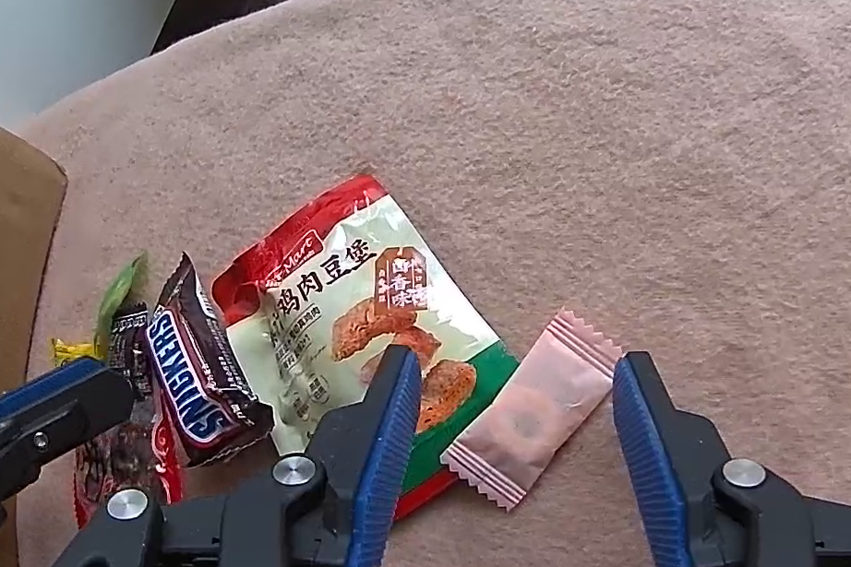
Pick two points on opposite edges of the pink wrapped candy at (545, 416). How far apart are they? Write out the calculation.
Real size ≈ 2.0 cm
Endpoints: (505, 384), (571, 437)
Size in the image = √((571 - 505)² + (437 - 384)²) = 85 px
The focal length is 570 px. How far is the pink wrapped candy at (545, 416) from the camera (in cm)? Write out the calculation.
Distance from the camera = focal length × real size / size in the image = 570 × 2.0 / 85 = 13.4 cm
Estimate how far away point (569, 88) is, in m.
0.168
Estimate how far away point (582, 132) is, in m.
0.161
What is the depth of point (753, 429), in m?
0.117
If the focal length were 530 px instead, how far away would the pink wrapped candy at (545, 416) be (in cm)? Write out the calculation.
Distance from the camera = focal length × real size / size in the image = 530 × 2.0 / 85 = 12.5 cm
